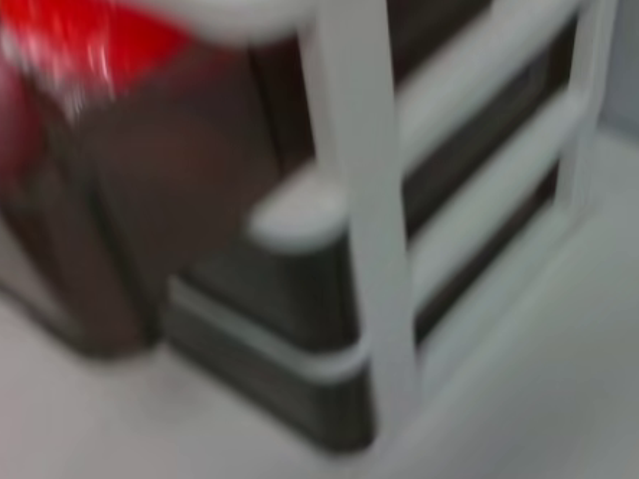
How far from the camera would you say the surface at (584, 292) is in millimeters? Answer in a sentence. From the viewpoint of this photo, the surface at (584, 292) is 515mm away.
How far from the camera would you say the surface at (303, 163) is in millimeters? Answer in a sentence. From the viewpoint of this photo, the surface at (303, 163) is 306mm away.
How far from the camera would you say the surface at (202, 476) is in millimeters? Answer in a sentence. From the viewpoint of this photo, the surface at (202, 476) is 463mm away.
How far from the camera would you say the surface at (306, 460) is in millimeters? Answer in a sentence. From the viewpoint of this photo, the surface at (306, 460) is 466mm away.
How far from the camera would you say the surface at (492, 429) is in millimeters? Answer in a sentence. From the viewpoint of this photo, the surface at (492, 429) is 472mm away.
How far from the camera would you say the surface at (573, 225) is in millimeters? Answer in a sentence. From the viewpoint of this photo, the surface at (573, 225) is 545mm away.
